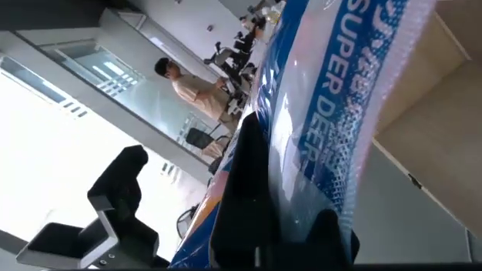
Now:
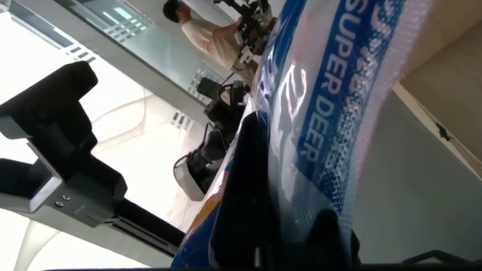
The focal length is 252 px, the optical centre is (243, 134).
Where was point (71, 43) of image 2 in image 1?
[64, 98]
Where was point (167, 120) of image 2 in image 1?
[157, 171]
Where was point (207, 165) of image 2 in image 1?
hidden
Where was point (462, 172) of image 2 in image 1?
[441, 214]
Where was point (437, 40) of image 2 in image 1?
[400, 104]
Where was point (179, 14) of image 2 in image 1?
[170, 71]
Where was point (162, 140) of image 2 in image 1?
[151, 191]
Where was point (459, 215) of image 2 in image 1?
[445, 256]
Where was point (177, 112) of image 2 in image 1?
[166, 163]
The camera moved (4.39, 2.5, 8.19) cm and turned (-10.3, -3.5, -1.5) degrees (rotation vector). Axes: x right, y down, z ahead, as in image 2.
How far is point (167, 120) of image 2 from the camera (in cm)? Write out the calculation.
In image 1: (157, 171)
Lens distortion: small
Without the rotation = (157, 171) rotated by (10.3, 3.5, 1.5) degrees = (174, 123)
Shift in x = 174 − 167 = 7 px, too small to triangulate
Depth by eye ≈ 260.6 cm
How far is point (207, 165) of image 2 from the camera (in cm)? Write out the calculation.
In image 1: hidden, so can't triangulate
Depth by eye ≈ 67.4 cm
